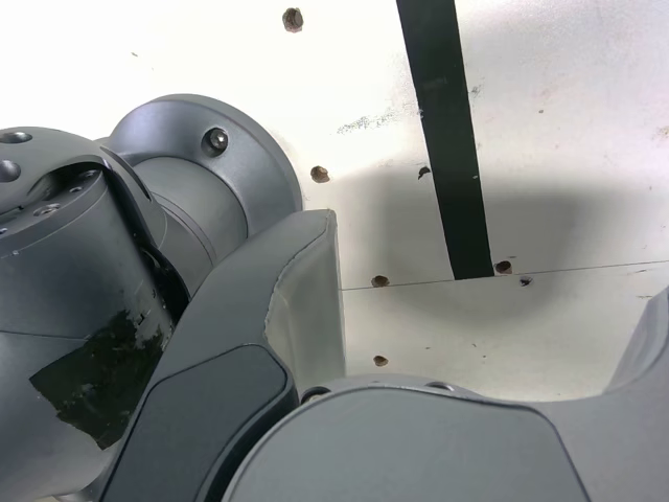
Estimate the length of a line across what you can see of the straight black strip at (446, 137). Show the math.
Actual size ≈ 2.0 cm
Edges: (426, 142), (473, 132)
Size in pixels = √((473 - 426)² + (142 - 132)²) = 48 px
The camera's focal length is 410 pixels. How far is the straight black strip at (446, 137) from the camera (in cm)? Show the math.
Distance = focal length · actual size / size in pixels = 410 · 2.0 / 48 = 17.1 cm
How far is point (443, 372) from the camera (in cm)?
26.1
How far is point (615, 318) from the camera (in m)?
0.209
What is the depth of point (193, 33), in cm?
17.4
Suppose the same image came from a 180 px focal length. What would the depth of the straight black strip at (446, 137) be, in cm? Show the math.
Distance = focal length · actual size / size in pixels = 180 · 2.0 / 48 = 7.5 cm
